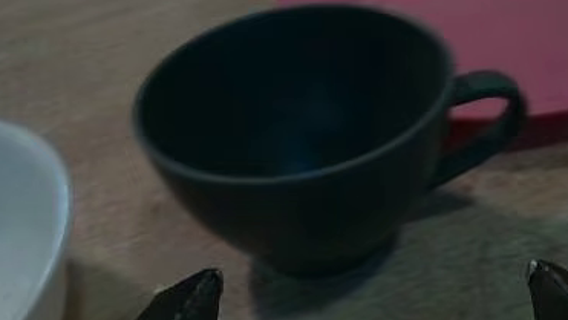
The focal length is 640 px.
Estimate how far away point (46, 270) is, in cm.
16.2
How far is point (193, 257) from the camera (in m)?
0.226
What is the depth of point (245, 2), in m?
0.385
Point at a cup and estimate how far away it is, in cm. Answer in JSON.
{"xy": [293, 124], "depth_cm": 23.0}
